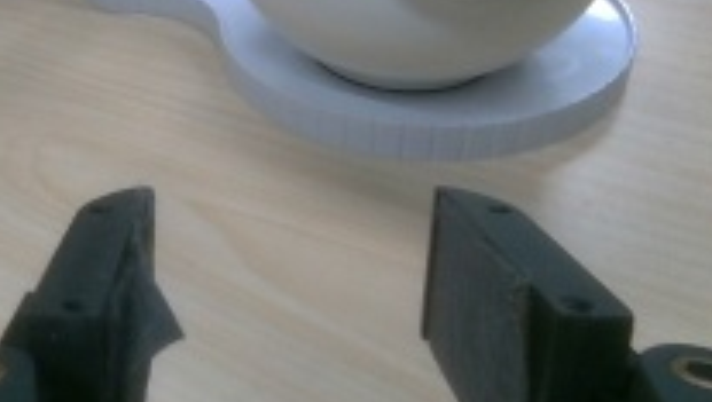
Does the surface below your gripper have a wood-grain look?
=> Yes, it does.
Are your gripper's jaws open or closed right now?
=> Open, with a gap between them.
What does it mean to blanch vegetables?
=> Boil them briefly, then cool them in ice water.
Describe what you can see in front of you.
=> Two dark gripper jaws reach in from the bottom corners over a light wood-grain surface. Beyond them, a rounded whitish object, only partly in view, rests on a pale grey-blue base with a curved edge.
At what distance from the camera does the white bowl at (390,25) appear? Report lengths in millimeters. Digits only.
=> 232
